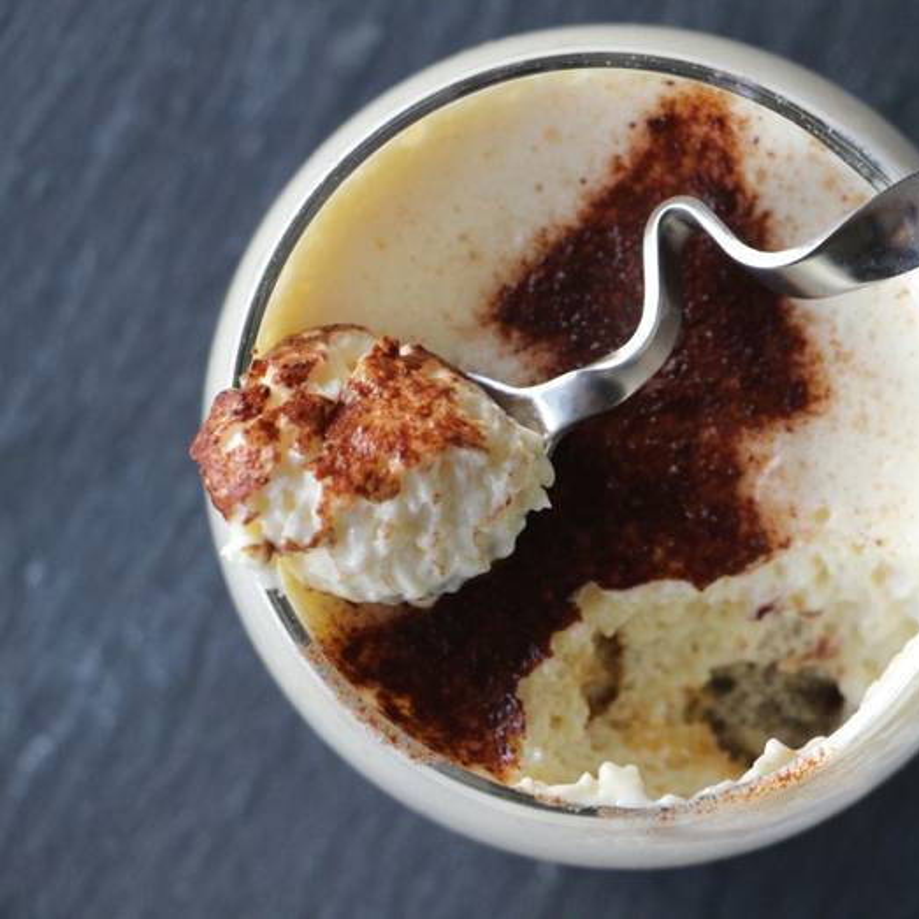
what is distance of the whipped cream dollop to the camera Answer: 0.234 m.
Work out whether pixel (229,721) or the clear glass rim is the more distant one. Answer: Pixel (229,721).
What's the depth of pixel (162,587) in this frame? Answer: 0.291 m.
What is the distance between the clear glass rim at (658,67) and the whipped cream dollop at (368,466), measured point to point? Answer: 0.047 m.
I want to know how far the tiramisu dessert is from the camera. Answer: 0.255 m.
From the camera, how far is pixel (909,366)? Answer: 0.255 m.
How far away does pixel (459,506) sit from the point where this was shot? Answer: 0.237 m.
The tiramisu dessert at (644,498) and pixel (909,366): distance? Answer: 0.029 m.
